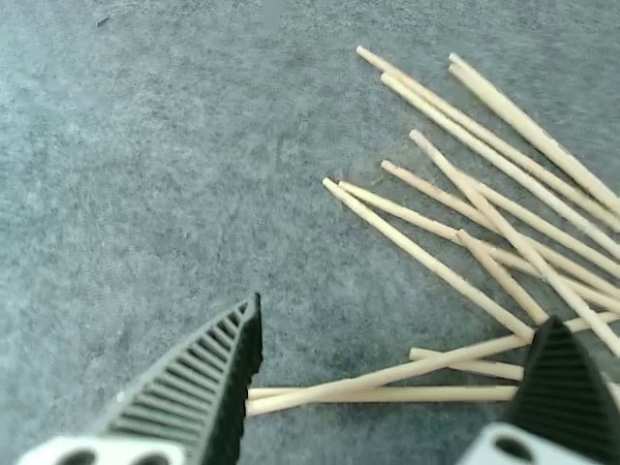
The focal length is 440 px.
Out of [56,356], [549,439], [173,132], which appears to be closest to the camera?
[549,439]

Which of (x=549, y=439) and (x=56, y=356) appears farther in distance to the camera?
(x=56, y=356)

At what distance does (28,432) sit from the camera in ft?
0.582

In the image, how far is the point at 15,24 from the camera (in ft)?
0.872

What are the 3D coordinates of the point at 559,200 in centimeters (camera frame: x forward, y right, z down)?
(22.5, 12.9, -1.8)

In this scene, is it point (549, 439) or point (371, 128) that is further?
point (371, 128)

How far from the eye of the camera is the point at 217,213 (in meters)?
0.217

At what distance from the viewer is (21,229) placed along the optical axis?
209 millimetres

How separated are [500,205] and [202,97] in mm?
170

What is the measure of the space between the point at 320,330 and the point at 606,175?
175mm

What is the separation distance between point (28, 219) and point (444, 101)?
0.223 m

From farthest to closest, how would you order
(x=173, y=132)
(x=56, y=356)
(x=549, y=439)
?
(x=173, y=132) > (x=56, y=356) > (x=549, y=439)

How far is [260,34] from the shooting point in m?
0.267

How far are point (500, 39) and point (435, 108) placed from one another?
3.03 inches

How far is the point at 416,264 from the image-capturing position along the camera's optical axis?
21.1 cm

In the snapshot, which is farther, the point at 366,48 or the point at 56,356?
the point at 366,48

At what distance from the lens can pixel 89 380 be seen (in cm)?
18.5

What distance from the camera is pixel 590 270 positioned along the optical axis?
0.213 metres

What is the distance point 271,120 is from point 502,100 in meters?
0.128

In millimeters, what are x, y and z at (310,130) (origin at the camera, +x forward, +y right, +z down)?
(239, 1, -57)

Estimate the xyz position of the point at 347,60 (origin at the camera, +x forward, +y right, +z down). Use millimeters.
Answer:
(261, 23, -104)

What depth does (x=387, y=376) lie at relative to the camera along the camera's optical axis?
18.8 centimetres

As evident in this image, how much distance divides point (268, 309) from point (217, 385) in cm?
11.0
